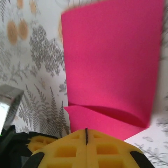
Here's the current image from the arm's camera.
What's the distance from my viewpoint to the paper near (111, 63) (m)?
Approximately 0.118 m
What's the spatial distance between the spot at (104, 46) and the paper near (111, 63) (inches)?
Approximately 0.6 in
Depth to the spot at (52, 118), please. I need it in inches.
Approximately 7.9 in
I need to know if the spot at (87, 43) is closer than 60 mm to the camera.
No
